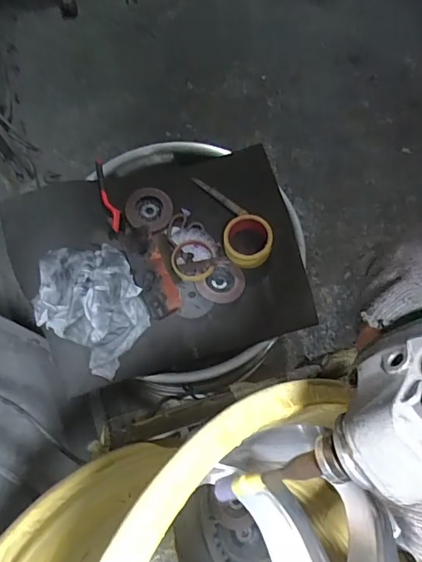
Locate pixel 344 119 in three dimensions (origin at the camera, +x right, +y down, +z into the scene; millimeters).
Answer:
(401, -483, 1341)

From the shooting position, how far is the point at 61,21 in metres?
1.47

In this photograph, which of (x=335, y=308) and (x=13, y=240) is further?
(x=335, y=308)

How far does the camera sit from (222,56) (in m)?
1.45

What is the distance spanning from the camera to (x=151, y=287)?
2.564 feet

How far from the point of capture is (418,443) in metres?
0.20

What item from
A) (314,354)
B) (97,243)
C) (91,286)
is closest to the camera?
(91,286)

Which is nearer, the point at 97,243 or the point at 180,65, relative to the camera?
the point at 97,243

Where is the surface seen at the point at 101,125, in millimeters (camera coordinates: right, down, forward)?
(-336, -478, 1366)

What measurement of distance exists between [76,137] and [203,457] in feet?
4.27

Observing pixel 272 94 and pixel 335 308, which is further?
pixel 272 94

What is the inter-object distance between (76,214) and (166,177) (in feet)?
0.64

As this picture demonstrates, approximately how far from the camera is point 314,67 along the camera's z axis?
138.5cm

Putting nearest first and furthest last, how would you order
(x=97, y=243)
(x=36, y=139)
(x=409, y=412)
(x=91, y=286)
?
(x=409, y=412), (x=91, y=286), (x=97, y=243), (x=36, y=139)

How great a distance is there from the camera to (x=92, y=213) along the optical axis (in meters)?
0.86

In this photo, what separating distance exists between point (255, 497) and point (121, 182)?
720 millimetres

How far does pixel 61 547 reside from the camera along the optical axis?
1.039 feet

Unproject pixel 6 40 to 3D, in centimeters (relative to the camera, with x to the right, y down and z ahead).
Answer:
(-63.8, -74.8, 139.5)

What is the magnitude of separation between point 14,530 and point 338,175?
1218mm

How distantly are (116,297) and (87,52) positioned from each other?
1046 mm

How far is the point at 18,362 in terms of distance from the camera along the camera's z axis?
2.468 feet

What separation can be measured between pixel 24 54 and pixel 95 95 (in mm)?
270

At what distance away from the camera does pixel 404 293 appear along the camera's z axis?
276 mm
